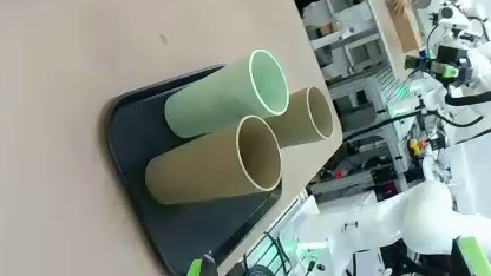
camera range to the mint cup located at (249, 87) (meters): 0.50
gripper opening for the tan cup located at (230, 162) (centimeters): 7
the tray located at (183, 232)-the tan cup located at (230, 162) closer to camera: tan cup
